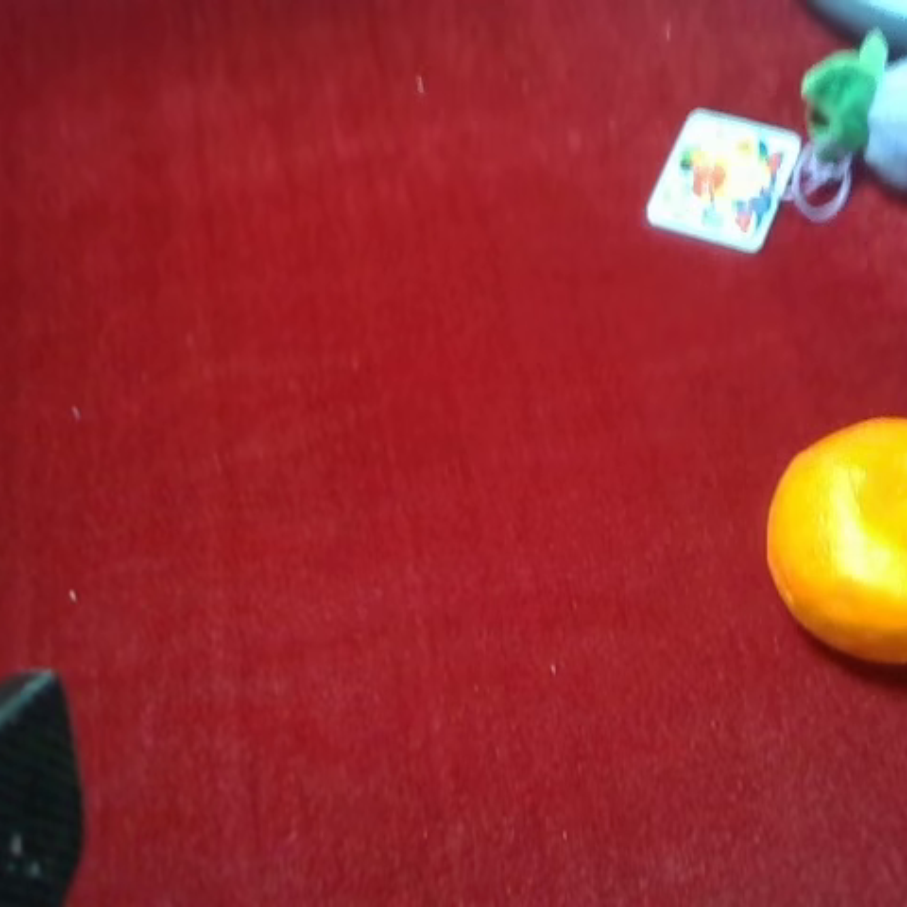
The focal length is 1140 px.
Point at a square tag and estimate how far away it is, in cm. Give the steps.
Position in the image: (724, 180)
Edges: (666, 161), (783, 198)
Size in the image = sqrt((783 - 666)^2 + (198 - 161)^2) = 123 px
Real size ≈ 5.0 cm
Distance = focal length * real size / size in the image = 1140 * 5.0 / 123 = 46.3 cm
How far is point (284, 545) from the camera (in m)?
0.394
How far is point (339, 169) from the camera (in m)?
0.476
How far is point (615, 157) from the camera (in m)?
0.477
